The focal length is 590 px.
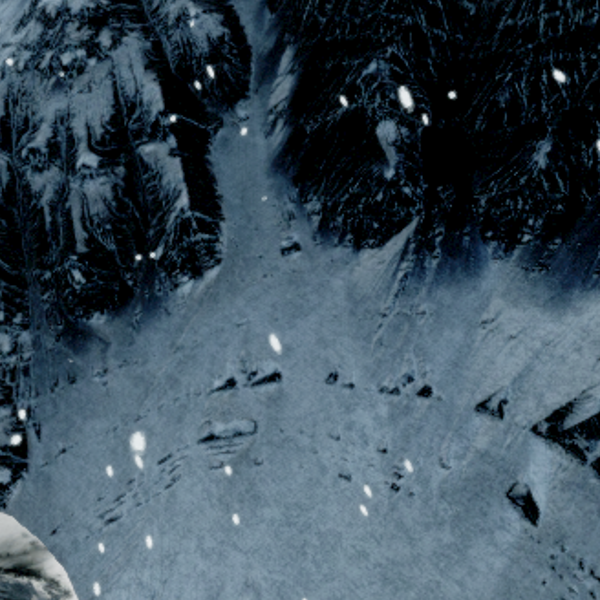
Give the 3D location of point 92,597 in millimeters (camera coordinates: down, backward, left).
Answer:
(2015, -3779, 1397)

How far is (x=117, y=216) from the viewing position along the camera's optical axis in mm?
5505

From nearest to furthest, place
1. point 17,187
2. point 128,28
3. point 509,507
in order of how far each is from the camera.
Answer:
point 509,507 < point 17,187 < point 128,28

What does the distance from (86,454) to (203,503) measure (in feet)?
3.86

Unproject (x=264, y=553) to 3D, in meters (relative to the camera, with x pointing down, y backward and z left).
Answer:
(1.62, -3.56, 0.23)

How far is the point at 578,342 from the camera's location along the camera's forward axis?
3.53 metres

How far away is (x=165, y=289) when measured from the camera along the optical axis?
513cm

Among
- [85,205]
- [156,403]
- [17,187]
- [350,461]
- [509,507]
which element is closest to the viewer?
[509,507]

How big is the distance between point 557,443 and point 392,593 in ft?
4.26

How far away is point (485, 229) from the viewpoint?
4.26 m

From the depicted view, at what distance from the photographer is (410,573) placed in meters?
3.21

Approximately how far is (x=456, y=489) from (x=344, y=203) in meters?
2.49

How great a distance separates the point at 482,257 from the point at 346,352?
3.88 ft

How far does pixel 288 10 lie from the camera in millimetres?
6340

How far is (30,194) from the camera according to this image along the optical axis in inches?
233

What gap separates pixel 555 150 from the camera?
13.4 feet

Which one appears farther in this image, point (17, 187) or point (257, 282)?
point (17, 187)

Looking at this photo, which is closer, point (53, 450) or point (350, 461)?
point (350, 461)

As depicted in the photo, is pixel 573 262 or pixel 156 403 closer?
pixel 573 262

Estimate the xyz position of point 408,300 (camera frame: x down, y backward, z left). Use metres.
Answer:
(0.03, -4.27, -0.80)

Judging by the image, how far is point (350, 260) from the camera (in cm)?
473

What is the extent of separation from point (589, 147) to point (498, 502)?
2439 millimetres

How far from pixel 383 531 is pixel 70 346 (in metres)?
3.15
